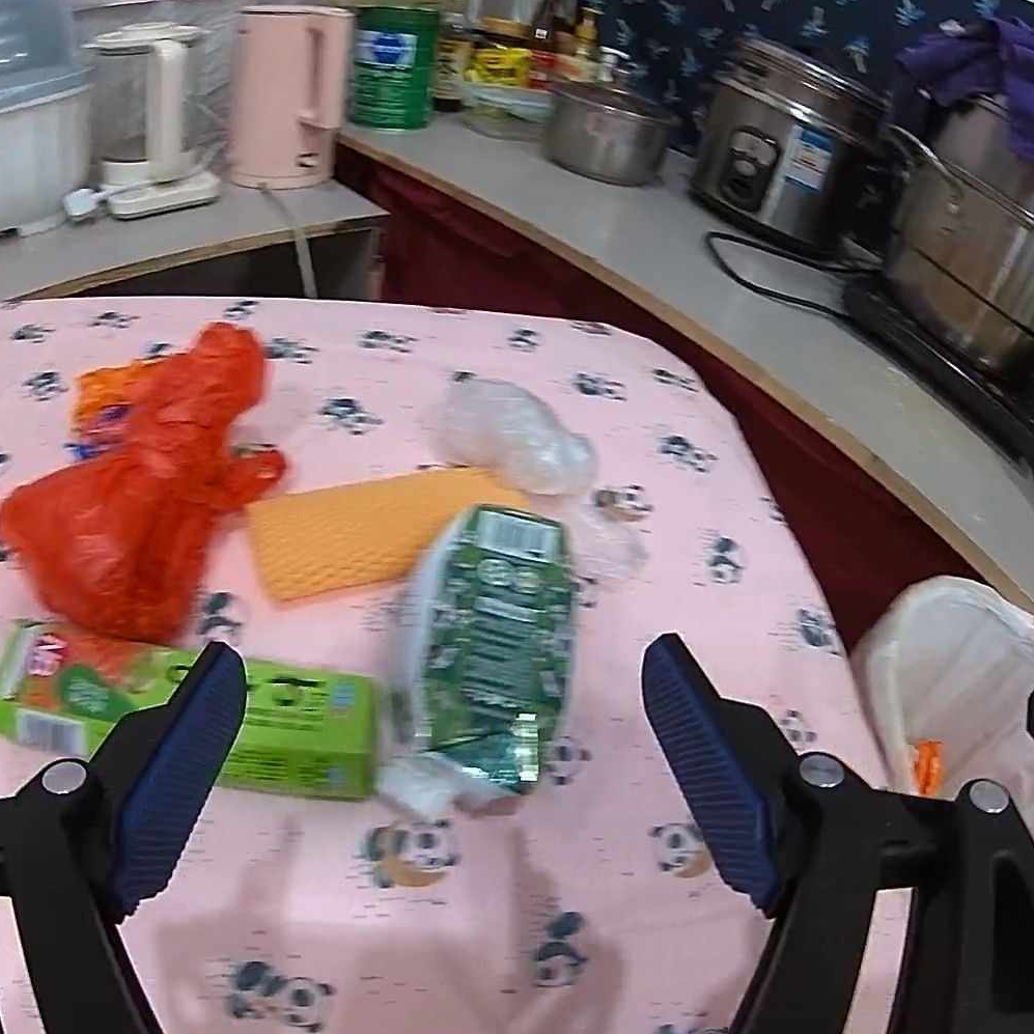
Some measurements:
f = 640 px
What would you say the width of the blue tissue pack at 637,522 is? I don't see a blue tissue pack.
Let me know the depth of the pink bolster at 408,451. I can't find the pink bolster in this picture.
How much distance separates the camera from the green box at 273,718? 0.217 meters
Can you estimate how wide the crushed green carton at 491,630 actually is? 0.072 meters
